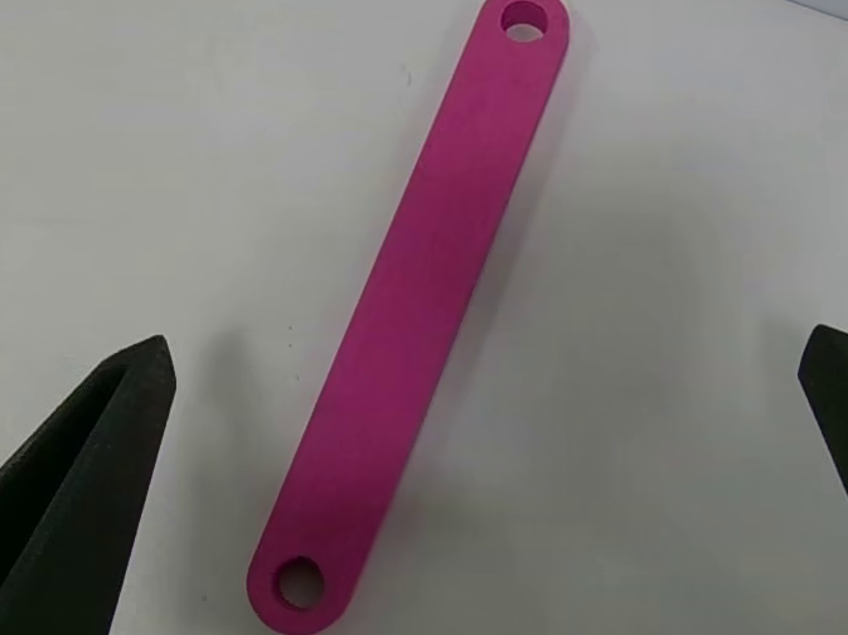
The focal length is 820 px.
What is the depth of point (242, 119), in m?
0.164
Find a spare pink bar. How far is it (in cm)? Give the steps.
Pixel: (408, 308)
Opposite edges: (363, 291), (459, 330)
Apparent size = sqrt((459 - 363)^2 + (330 - 291)^2) = 104 px
Physical size: about 1.9 cm
Distance = focal length * physical size / apparent size = 820 * 1.9 / 104 = 15.0 cm
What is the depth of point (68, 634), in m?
0.089
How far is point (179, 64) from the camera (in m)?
0.166
